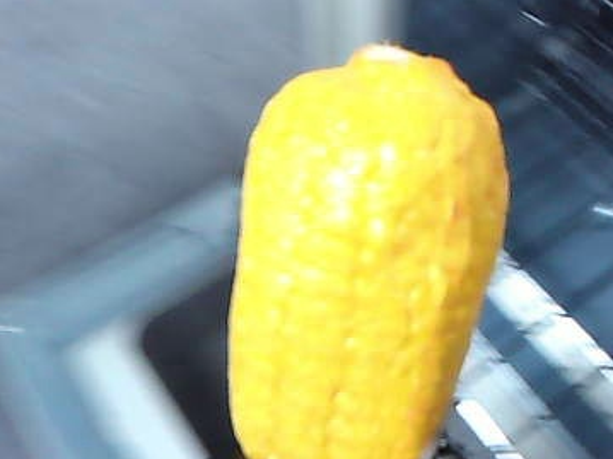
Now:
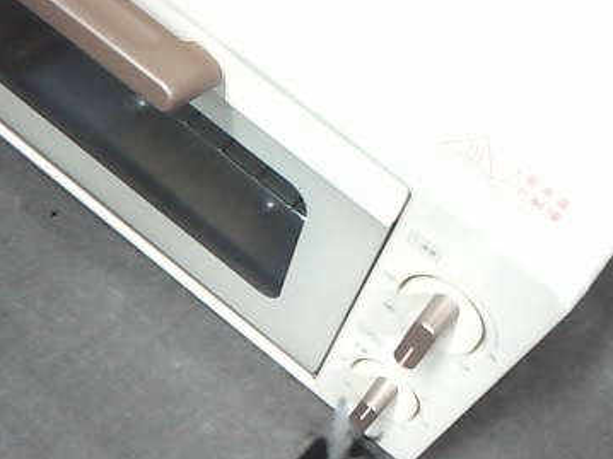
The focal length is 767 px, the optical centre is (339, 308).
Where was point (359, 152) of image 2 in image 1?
out of view
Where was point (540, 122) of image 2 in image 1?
out of view
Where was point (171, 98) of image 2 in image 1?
out of view
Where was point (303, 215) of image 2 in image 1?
out of view
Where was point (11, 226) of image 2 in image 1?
hidden
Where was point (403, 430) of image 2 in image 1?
out of view
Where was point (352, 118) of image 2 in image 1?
out of view
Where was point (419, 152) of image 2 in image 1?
out of view
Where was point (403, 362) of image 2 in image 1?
out of view
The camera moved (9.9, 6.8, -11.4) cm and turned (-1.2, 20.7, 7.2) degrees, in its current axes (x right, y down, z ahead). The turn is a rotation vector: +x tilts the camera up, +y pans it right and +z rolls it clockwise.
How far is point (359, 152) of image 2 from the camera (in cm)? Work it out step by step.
In image 1: out of view, so can't triangulate
Depth by eye ≈ 25.9 cm
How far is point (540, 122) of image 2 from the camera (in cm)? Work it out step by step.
In image 1: out of view, so can't triangulate
Depth by eye ≈ 27.2 cm
